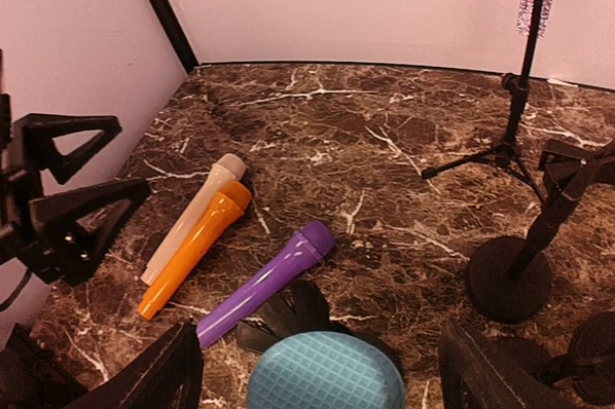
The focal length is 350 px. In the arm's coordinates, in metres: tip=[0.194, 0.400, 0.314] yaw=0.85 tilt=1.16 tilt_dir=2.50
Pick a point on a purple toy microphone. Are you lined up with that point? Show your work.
Purple toy microphone: at (312, 244)
Going straight down, the gripper lands at: (373, 392)
Offset right in the picture: about -0.059 m
Offset up in the picture: about 0.169 m
Picture right, in the arm's axes = (cos(yaw), sin(yaw)) = (cos(0.85), sin(0.85)) = (0.660, 0.751)
Picture up, in the arm's axes = (-sin(yaw), cos(yaw)) = (-0.751, 0.660)
Move = offset right * picture right + offset up * picture up = -0.059 * (0.660, 0.751) + 0.169 * (-0.751, 0.660) = (-0.166, 0.067) m
Goal = tip + move = (0.194, 0.400) + (-0.166, 0.067) = (0.028, 0.467) m
Length of the move = sqrt((-0.166)^2 + 0.067^2) = 0.179 m
Lined up (within 0.02 m)? 0.179 >= 0.02, so no
